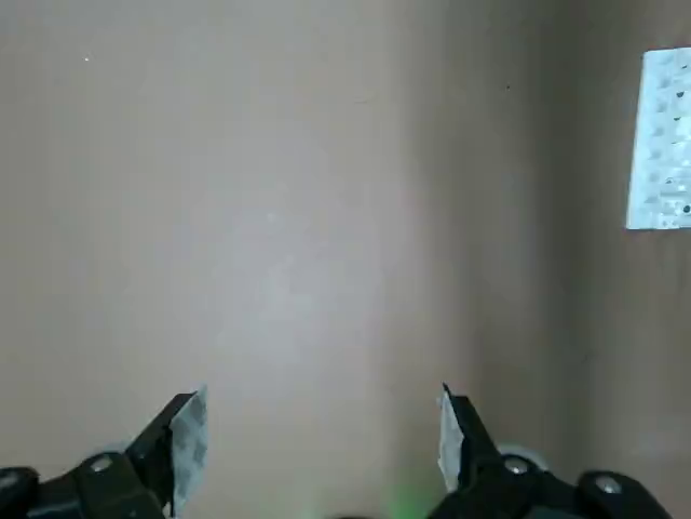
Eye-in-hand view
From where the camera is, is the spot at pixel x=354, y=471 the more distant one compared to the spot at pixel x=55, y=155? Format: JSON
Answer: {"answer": true}
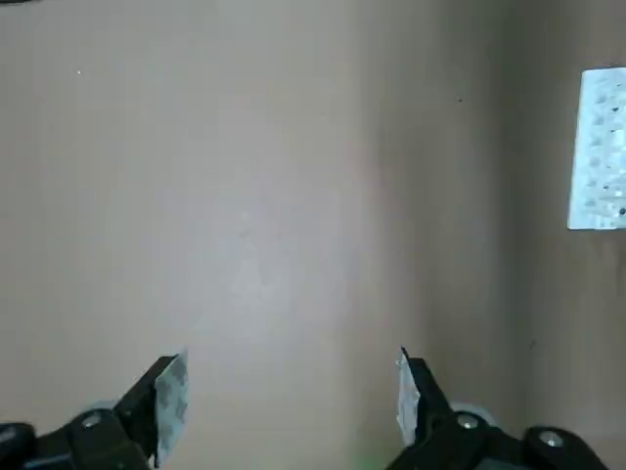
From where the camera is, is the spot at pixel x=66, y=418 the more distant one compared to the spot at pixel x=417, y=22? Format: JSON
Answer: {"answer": true}
